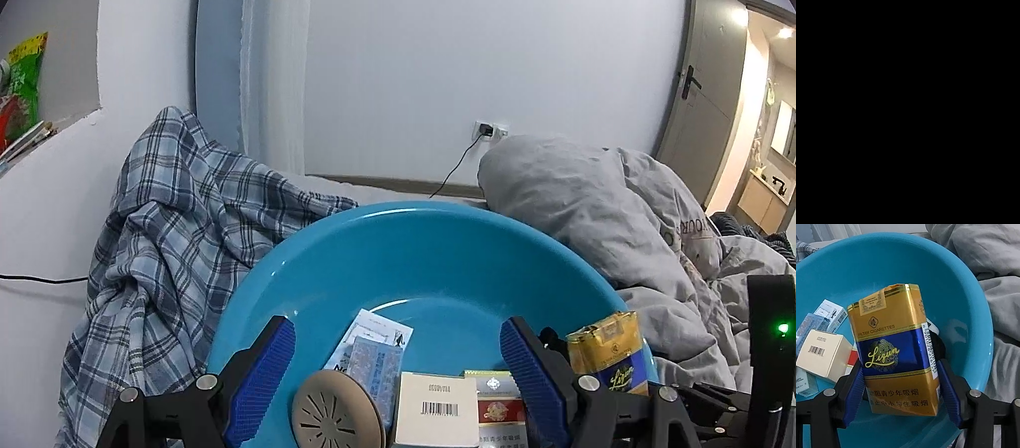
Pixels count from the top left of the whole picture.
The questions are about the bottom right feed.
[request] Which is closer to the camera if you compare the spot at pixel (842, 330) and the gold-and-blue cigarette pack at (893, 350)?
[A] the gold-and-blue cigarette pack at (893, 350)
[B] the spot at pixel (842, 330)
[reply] A
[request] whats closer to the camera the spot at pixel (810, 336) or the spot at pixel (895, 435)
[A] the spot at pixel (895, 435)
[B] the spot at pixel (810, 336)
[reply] A
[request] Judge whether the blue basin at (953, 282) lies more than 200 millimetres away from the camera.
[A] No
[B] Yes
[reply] A
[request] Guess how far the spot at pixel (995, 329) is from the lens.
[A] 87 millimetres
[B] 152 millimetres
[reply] B
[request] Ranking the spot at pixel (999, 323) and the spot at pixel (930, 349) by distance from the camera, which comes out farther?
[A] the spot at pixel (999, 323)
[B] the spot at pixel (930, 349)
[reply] A
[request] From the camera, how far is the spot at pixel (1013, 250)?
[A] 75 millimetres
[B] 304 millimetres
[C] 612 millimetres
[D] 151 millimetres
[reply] D
